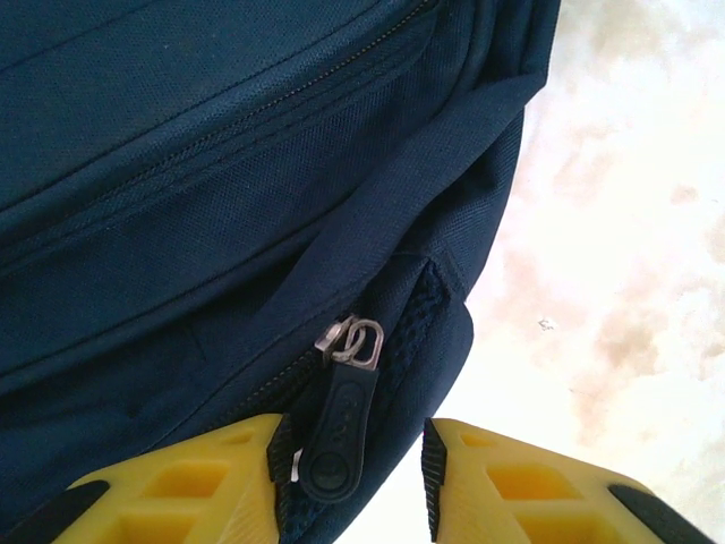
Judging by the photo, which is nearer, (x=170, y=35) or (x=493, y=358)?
(x=170, y=35)

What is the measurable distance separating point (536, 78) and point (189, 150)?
9.2 cm

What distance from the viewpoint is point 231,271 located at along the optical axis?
11.5cm

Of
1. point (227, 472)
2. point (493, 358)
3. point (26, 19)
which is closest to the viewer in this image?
point (227, 472)

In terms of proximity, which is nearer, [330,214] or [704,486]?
[330,214]

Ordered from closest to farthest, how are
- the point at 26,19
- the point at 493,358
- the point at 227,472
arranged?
the point at 227,472 < the point at 26,19 < the point at 493,358

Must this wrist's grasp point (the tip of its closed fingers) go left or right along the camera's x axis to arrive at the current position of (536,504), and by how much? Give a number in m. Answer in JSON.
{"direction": "right", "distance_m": 0.023}

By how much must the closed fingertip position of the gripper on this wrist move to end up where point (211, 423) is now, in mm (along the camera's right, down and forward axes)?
(-31, -3, 0)

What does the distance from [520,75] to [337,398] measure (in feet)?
0.326

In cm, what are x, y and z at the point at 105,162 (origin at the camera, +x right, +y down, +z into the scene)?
(-5.6, -2.5, 10.0)

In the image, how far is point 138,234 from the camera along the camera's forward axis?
113 mm

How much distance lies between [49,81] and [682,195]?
0.219 meters

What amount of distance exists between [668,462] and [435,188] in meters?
0.160

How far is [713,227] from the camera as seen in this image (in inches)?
7.20

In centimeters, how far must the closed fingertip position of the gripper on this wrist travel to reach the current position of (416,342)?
2.8

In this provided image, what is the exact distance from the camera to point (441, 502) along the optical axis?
3.26 inches

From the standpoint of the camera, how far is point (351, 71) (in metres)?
0.116

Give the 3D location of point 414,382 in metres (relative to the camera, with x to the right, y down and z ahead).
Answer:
(0.014, 0.026, 0.109)

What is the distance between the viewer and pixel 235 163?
0.374 ft

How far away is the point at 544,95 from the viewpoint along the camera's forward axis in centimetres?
17.3

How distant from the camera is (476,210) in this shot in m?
0.119

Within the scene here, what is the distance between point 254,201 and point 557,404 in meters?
0.137

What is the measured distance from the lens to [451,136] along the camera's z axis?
0.110 m

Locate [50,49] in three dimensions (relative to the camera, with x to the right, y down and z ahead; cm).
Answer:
(-6.8, -5.1, 9.8)

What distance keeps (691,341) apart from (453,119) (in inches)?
5.82

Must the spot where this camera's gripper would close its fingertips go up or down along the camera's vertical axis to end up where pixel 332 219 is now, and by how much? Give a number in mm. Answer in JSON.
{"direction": "up", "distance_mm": 48}

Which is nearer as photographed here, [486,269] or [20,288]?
[20,288]
